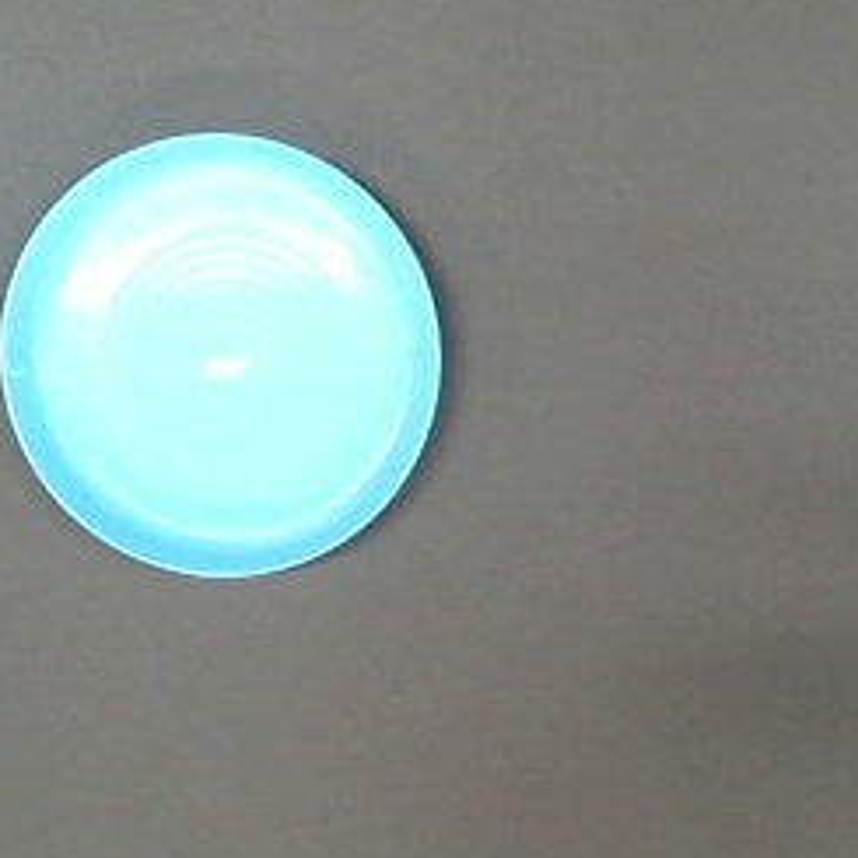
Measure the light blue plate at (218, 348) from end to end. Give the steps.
Real span ≈ 18.6 cm
Edges: (220, 134), (220, 576)
Apparent span = 576 - 134 = 442 px
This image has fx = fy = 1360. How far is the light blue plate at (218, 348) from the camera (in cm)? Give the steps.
Distance = focal length × real span / apparent span = 1360 × 18.6 / 442 = 57.2 cm
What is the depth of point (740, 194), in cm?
58.0
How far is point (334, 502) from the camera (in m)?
0.586
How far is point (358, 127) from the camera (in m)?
0.576
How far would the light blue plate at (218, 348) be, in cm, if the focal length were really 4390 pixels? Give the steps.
Distance = focal length × real span / apparent span = 4390 × 18.6 / 442 = 184.7 cm
